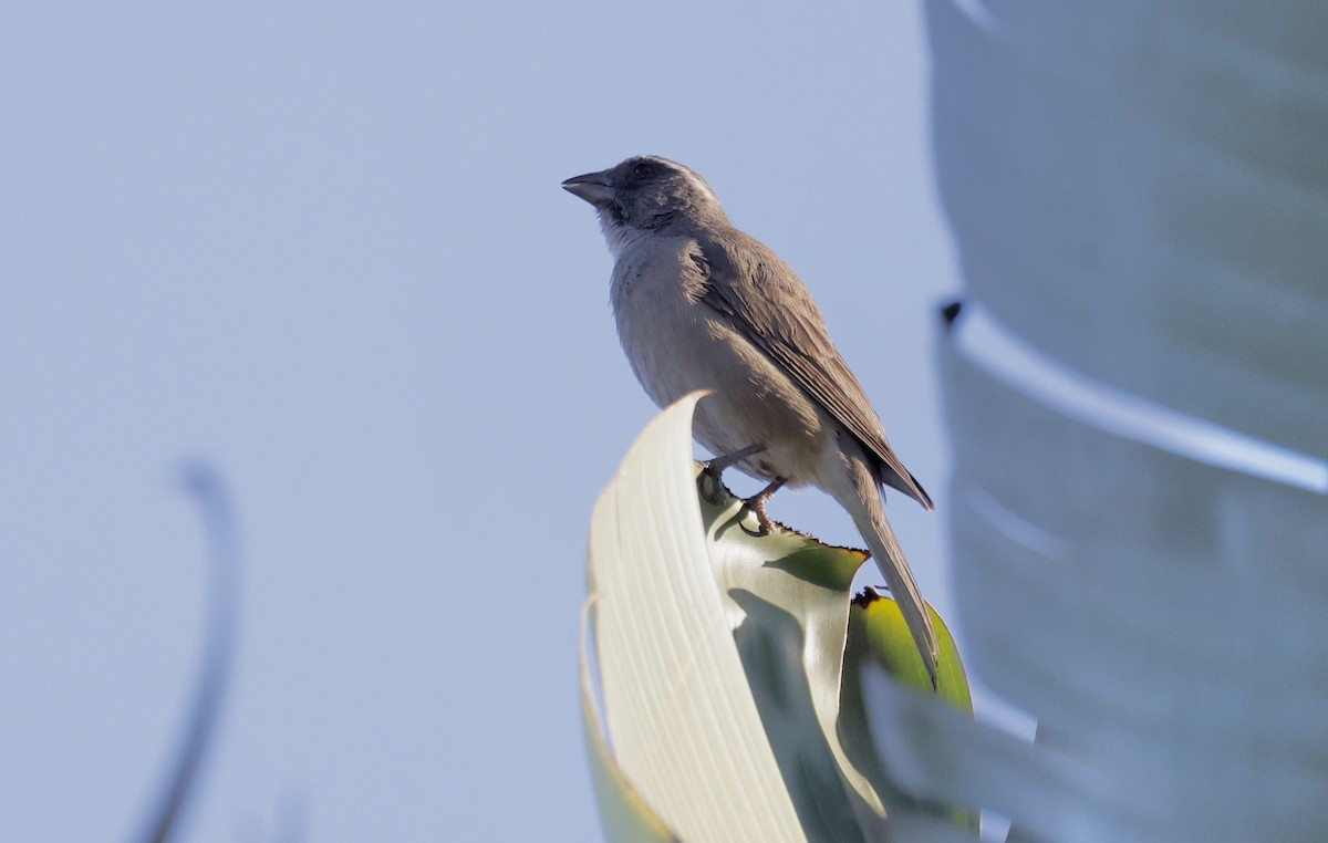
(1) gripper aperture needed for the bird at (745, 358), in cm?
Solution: 4.2 cm
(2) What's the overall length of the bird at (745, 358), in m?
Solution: 0.138 m
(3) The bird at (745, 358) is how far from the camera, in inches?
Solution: 20.2 in
